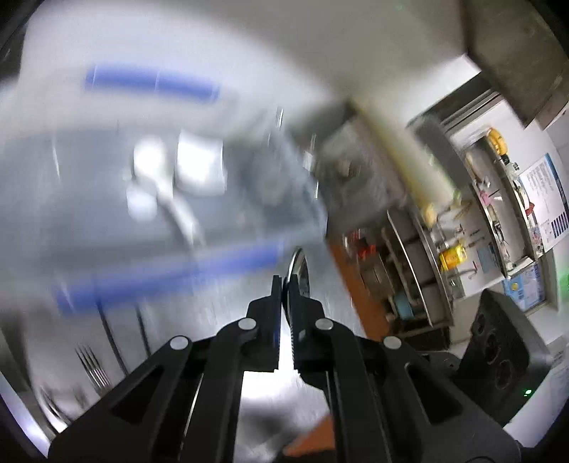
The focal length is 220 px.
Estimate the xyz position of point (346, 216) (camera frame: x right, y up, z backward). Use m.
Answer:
(0.155, 0.036, -0.531)

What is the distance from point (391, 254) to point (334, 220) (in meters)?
1.78

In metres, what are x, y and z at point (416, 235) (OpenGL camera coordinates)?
(1.274, -0.049, -1.829)

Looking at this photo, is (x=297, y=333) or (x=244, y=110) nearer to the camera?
(x=297, y=333)

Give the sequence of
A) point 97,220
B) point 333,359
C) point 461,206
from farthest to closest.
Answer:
point 461,206 → point 97,220 → point 333,359

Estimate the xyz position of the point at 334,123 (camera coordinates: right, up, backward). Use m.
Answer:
(0.142, 0.302, -0.553)

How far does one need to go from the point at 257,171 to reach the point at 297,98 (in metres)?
0.19

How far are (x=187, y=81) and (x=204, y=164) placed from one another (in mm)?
150

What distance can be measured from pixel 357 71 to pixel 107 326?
647 millimetres

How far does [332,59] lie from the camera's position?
33.4 cm

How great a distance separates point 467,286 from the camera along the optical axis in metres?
1.75

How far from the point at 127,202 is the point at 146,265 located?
0.334ft

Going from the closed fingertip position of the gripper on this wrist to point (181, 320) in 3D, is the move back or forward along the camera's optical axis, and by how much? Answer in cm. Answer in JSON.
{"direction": "forward", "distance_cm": 12.4}

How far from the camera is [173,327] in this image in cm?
24.2

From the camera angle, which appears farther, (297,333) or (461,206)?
(461,206)

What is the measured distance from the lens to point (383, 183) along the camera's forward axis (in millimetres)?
460

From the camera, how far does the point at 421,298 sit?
177.9 centimetres

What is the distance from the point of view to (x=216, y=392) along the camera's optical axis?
0.05 metres

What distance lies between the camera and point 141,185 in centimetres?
28.9

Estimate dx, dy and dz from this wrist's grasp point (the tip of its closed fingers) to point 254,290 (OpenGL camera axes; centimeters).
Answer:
(-5.0, -6.6, -22.3)

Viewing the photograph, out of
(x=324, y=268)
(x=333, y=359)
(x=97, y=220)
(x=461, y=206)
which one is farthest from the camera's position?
(x=461, y=206)

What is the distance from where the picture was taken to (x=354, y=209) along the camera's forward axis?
515 mm

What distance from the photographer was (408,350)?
0.210ft

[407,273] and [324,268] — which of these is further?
[407,273]

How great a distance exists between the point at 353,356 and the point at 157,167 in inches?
14.36

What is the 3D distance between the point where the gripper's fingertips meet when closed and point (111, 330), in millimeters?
233

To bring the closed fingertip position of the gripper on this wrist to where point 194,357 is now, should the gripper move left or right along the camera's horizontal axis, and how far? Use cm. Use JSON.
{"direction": "left", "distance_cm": 3.3}
